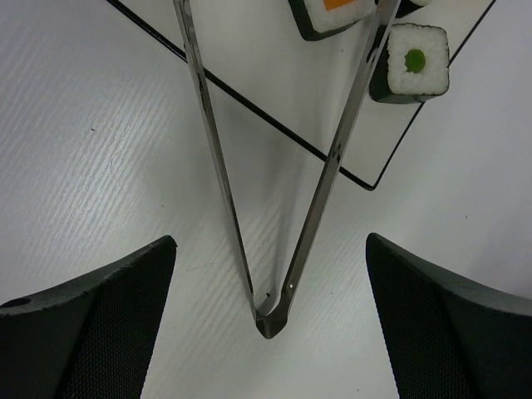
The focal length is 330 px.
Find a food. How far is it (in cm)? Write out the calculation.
Position in the image: (411, 74)
Opposite edges: (408, 102), (411, 24)
Span in pixels = √((411 − 408)² + (102 − 24)²) = 78 px
Physical span ≈ 4.5 cm
Depth = focal length × physical span / span in pixels = 330 × 4.5 / 78 = 19.0 cm
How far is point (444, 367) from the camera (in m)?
0.08
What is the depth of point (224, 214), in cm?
21.9
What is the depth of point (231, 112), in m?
0.20
